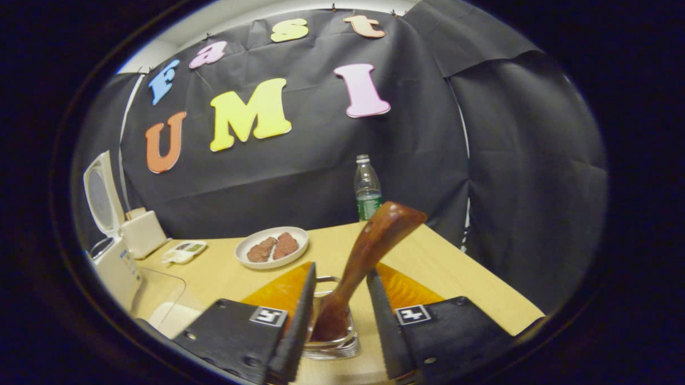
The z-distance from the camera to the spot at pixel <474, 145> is 57.4 cm.
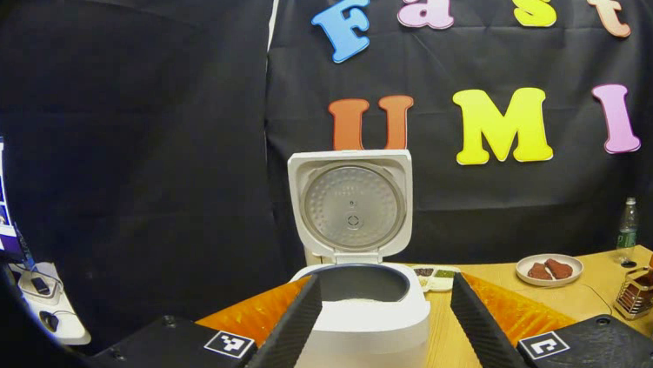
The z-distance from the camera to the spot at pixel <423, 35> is 83.5 cm.
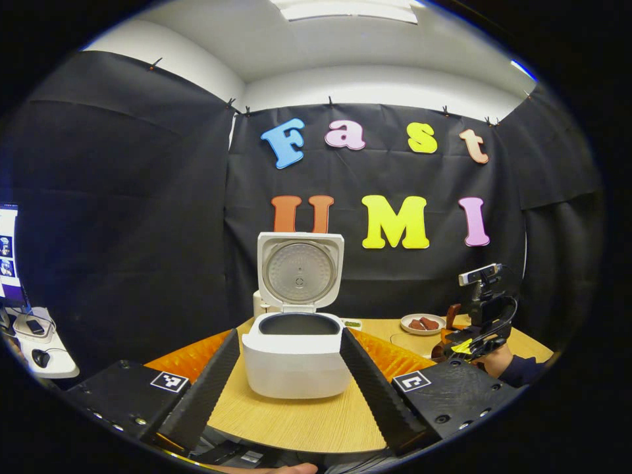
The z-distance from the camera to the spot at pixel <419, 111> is 94.3 cm.
